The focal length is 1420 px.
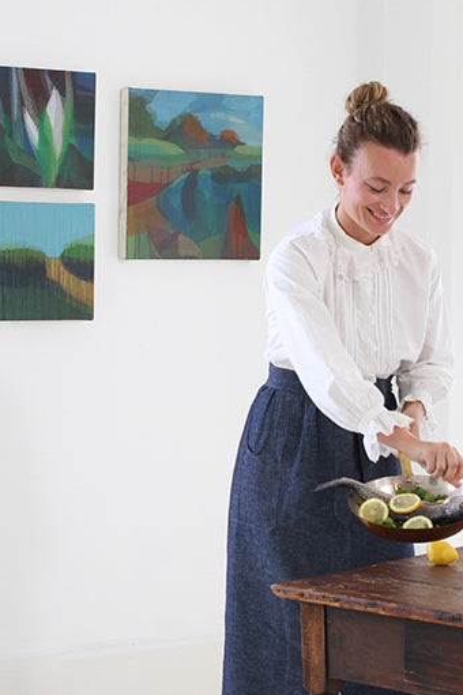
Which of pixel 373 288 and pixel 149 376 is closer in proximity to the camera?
pixel 373 288

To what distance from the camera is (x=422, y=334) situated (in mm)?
2918

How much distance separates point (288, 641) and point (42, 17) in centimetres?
197

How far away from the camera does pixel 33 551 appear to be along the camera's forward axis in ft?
13.0

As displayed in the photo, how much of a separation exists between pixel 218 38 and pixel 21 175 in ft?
2.55

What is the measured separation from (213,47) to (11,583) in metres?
1.67

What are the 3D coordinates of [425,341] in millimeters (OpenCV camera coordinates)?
(407, -13, 2974)

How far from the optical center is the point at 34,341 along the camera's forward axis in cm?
396

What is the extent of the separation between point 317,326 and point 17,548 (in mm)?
1601

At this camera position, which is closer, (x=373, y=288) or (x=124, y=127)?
(x=373, y=288)

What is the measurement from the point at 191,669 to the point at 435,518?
1.80 metres

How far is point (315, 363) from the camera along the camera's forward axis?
2.64 m

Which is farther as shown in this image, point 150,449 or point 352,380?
point 150,449

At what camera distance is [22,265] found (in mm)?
3904

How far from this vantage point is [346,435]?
282 centimetres

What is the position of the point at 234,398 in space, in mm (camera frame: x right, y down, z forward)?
(10, 156, 4310)

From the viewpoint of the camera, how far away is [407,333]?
2891 millimetres

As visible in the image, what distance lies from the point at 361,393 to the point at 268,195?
1848 millimetres

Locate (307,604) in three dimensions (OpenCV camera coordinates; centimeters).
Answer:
(13, 46, 250)

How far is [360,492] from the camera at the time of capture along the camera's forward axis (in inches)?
105

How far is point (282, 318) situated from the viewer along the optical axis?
8.97 feet
